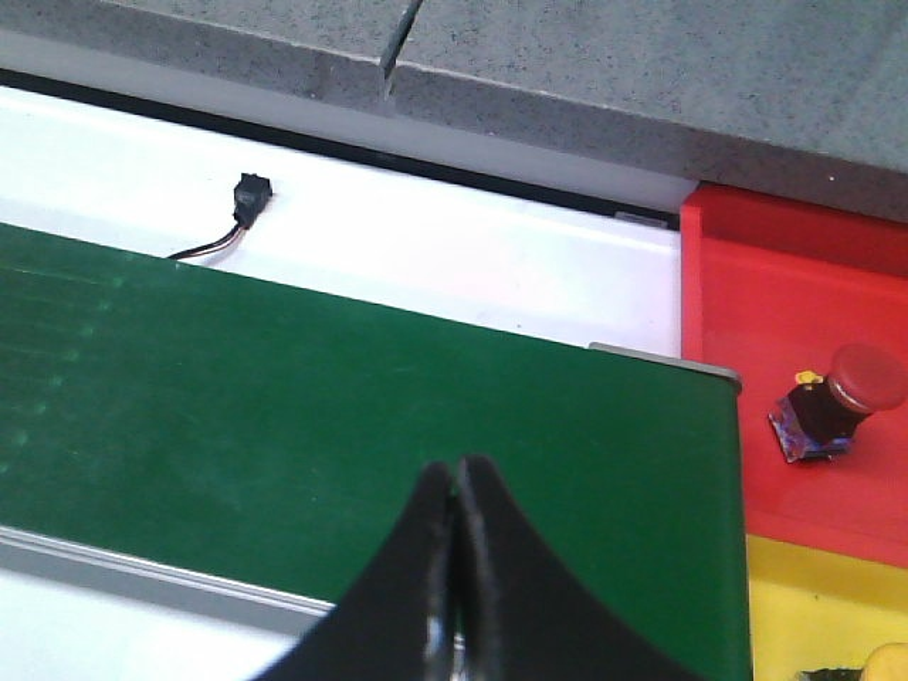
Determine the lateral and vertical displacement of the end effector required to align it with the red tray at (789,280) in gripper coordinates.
23.6 cm right; 7.1 cm down

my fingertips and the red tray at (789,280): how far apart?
44.2 cm

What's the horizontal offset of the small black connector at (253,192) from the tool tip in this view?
13.6 cm left

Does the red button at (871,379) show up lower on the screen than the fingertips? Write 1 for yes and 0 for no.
0

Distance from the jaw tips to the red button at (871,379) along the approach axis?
21.8 cm

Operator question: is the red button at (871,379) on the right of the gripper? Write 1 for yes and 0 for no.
1

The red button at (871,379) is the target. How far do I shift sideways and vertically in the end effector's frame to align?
21.0 cm right; 7.8 cm down

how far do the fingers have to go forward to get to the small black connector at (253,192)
38.4 cm

